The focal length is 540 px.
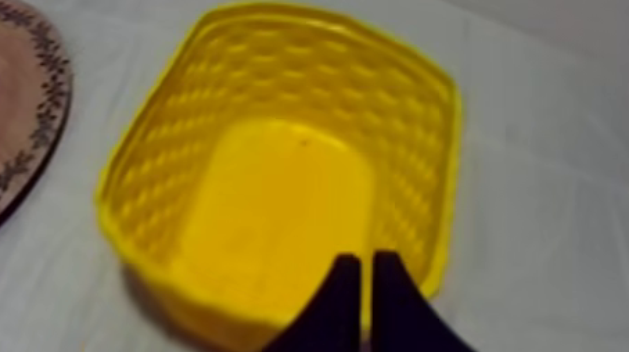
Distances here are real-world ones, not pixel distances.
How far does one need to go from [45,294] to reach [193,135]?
150 mm

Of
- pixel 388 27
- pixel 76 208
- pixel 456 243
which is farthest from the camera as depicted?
pixel 388 27

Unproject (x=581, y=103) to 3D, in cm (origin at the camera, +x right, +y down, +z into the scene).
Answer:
(29.1, -8.1, 53.7)

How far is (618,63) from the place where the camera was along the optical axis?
0.592m

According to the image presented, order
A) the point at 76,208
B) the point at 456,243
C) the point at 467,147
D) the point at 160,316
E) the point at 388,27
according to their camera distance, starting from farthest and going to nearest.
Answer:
the point at 388,27
the point at 467,147
the point at 456,243
the point at 76,208
the point at 160,316

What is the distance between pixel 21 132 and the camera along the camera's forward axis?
372 millimetres

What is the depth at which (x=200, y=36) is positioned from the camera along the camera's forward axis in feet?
1.107

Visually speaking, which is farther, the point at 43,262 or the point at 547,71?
the point at 547,71

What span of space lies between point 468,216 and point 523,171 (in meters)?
0.083

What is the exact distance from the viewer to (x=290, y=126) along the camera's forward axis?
429 mm

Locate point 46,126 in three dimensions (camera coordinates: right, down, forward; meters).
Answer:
(-0.207, -0.036, 0.376)

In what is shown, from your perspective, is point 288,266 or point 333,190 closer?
point 288,266

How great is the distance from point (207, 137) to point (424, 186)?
0.522ft

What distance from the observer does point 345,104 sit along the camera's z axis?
41.2 cm

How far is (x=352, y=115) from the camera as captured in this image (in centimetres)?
41.6

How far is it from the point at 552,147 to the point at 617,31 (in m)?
0.219

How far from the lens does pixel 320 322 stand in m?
0.094

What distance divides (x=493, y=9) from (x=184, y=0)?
0.352 metres

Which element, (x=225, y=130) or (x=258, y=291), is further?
(x=225, y=130)

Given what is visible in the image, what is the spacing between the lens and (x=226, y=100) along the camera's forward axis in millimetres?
400

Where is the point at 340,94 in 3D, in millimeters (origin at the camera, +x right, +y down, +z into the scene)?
(19, -62, 409)

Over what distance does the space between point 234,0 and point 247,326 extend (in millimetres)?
375

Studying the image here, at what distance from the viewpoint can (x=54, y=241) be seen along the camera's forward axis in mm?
340
